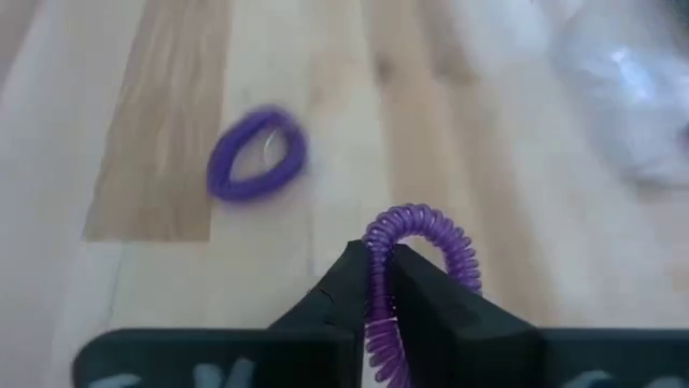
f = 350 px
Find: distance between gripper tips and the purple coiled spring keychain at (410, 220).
1.4 cm
